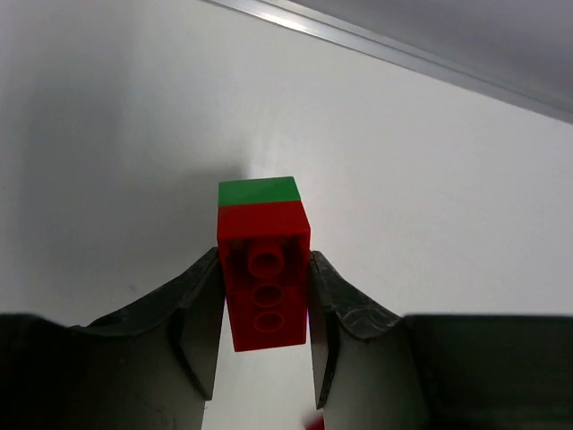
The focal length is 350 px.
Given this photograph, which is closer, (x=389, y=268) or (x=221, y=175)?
(x=221, y=175)

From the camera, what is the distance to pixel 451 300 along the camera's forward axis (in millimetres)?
247

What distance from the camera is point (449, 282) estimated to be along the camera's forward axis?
0.245 m

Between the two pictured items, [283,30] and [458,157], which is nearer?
[283,30]

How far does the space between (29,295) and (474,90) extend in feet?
0.956

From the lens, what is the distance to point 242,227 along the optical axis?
12.1 cm

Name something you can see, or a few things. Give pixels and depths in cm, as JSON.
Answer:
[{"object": "red lego", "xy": [266, 270], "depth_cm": 12.5}]

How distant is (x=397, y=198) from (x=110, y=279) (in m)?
0.175

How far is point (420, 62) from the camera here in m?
0.226

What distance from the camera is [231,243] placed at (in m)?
0.118

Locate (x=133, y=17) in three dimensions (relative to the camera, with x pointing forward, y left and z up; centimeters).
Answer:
(17.1, 7.2, 9.9)

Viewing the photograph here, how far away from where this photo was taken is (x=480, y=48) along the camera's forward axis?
0.742 ft

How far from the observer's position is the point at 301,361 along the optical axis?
222 mm

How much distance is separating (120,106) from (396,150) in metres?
0.159

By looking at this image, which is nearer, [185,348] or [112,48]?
[185,348]

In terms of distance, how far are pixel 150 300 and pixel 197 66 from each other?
13.6cm

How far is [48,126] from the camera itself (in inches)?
6.60

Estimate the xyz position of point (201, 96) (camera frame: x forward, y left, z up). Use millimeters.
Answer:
(184, 41, 64)
